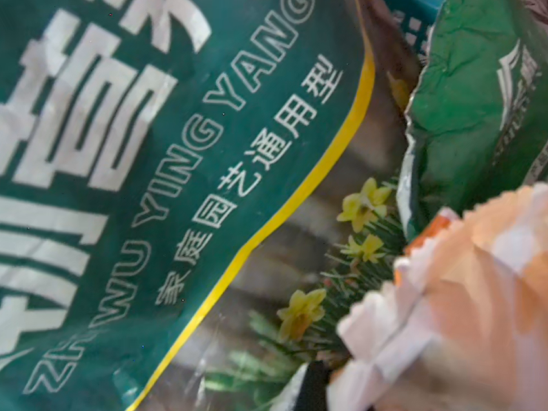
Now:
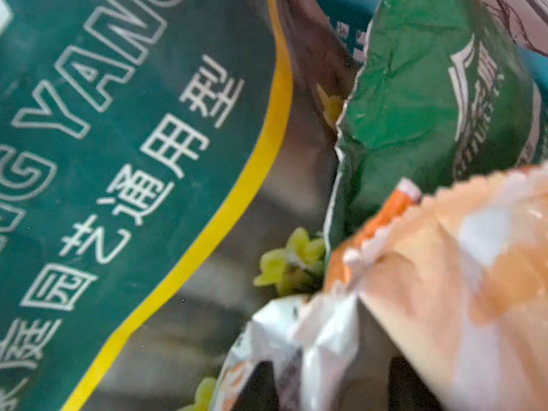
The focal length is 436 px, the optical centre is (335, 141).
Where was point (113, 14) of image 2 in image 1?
[267, 30]
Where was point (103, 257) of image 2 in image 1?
[242, 192]
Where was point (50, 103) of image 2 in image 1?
[224, 87]
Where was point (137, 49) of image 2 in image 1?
[279, 52]
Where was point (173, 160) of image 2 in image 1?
[293, 126]
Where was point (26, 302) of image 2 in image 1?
[195, 218]
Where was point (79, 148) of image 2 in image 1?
[237, 116]
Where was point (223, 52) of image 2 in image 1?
[331, 52]
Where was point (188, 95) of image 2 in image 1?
[307, 81]
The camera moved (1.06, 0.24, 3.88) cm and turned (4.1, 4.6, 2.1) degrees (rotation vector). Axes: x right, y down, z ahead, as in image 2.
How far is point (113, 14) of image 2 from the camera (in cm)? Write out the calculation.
Same point in image 1: (267, 30)
Lens distortion: small, but non-square pixels can throw off triangulation
Depth ≈ 7.6 cm
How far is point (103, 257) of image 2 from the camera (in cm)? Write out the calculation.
Same point in image 1: (242, 192)
Lens distortion: small, but non-square pixels can throw off triangulation
Depth ≈ 9.4 cm
